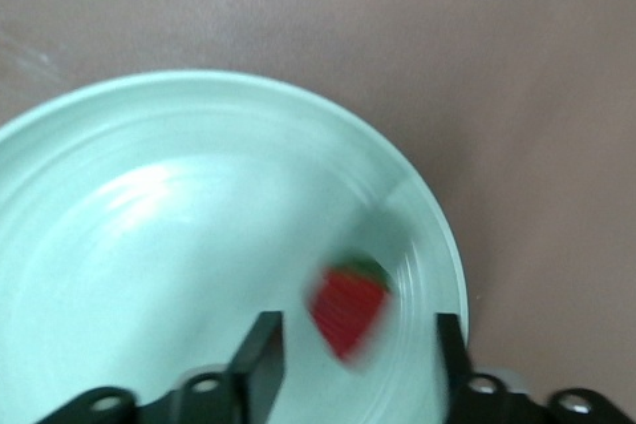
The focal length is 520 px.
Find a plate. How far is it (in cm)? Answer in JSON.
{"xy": [152, 209], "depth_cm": 19.3}
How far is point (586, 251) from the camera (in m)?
0.25
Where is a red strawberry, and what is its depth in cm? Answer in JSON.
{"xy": [352, 293], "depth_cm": 19.9}
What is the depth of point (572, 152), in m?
0.24
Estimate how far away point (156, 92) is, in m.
0.18
